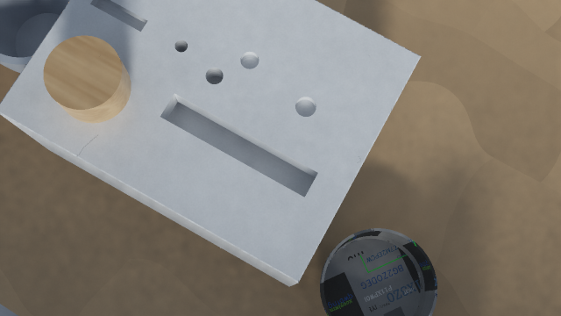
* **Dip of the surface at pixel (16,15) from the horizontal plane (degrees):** 76°
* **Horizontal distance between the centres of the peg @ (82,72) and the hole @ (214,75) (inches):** 2.0 inches
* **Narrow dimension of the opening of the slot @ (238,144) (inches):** 0.5 inches
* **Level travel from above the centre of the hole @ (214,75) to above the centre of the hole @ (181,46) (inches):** 0.8 inches
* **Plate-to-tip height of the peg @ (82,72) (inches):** 0.8 inches
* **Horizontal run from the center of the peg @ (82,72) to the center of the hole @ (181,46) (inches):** 1.6 inches
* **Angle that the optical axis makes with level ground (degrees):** 78°
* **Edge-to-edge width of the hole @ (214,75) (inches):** 0.3 inches
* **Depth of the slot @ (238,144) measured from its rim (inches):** 0.5 inches
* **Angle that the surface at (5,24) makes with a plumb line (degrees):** 12°
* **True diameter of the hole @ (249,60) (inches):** 0.3 inches
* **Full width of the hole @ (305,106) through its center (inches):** 0.3 inches
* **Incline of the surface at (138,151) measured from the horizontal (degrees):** 0°
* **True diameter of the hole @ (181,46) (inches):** 0.2 inches
